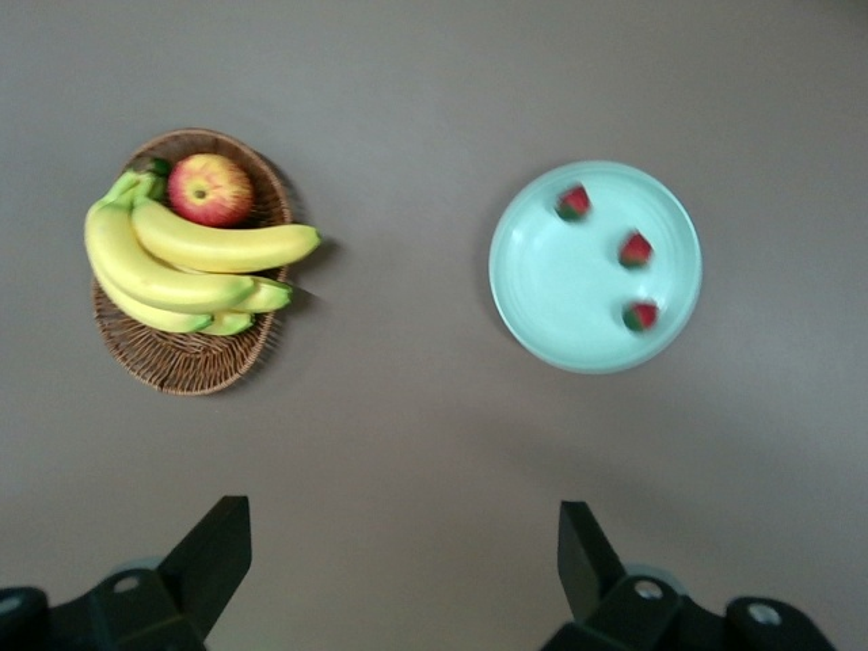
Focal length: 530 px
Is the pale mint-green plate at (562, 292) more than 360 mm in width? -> no
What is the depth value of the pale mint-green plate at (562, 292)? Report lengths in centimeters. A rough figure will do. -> 53 cm
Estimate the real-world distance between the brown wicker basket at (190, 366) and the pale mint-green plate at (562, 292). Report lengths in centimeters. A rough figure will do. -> 41 cm
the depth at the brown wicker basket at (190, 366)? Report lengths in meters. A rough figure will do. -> 0.58 m
